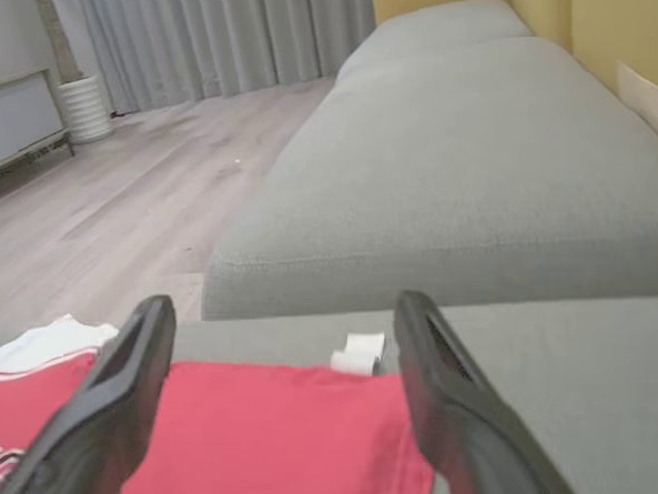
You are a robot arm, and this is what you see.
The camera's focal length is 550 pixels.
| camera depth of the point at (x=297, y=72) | 375.7 cm. |
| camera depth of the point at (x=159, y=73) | 390.2 cm. |
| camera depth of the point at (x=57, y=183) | 254.7 cm. |
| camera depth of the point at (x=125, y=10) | 373.5 cm. |
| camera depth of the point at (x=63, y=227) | 194.9 cm. |
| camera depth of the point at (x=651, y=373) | 29.8 cm. |
